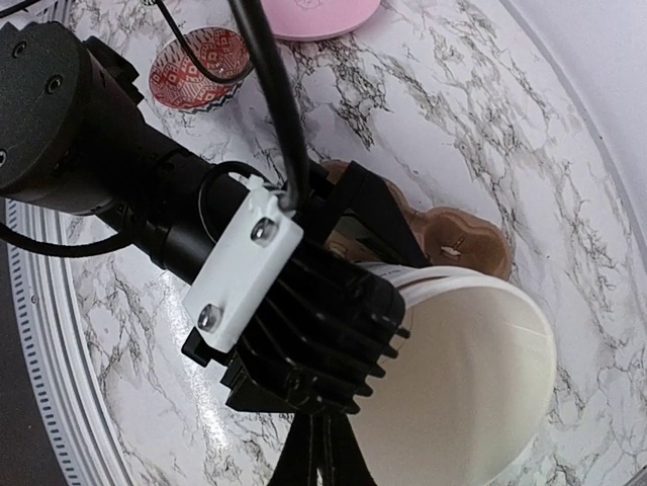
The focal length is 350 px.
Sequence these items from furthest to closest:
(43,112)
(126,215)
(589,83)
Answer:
(589,83) > (126,215) > (43,112)

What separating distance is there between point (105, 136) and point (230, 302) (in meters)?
0.068

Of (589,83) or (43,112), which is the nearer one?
(43,112)

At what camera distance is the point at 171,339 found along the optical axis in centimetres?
33.5

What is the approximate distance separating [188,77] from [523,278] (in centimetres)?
45.5

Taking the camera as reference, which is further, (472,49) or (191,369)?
(472,49)

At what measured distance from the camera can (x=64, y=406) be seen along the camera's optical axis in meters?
0.324

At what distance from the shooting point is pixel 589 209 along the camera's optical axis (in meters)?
0.343

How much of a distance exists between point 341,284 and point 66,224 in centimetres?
43.2

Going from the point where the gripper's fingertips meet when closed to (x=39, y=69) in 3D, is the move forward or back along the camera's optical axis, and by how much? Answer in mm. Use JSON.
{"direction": "back", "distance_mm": 21}

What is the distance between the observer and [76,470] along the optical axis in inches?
12.10

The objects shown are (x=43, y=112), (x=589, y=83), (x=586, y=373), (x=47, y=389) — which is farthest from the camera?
(x=589, y=83)

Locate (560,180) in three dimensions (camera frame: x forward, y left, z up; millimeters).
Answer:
(352, -301, 74)

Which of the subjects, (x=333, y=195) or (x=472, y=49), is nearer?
(x=333, y=195)

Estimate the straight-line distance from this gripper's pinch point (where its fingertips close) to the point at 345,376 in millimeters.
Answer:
27

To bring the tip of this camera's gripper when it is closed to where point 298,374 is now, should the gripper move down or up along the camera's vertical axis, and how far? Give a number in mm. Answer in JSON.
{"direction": "up", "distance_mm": 21}

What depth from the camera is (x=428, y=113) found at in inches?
14.67

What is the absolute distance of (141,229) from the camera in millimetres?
145

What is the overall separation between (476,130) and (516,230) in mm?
125

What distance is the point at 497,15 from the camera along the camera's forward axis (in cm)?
40.5

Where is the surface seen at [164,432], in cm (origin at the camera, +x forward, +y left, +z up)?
(31.5, 16.4, -20.8)

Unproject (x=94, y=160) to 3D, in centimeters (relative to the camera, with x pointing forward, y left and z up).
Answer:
(9.4, 7.1, 2.6)

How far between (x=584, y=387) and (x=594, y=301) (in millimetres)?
104

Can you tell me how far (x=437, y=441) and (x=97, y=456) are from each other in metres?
0.409

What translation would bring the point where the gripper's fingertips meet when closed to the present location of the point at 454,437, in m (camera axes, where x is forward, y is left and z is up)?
(0.031, -0.058, -0.032)

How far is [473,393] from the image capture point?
13.3cm

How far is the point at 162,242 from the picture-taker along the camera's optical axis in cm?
14.6
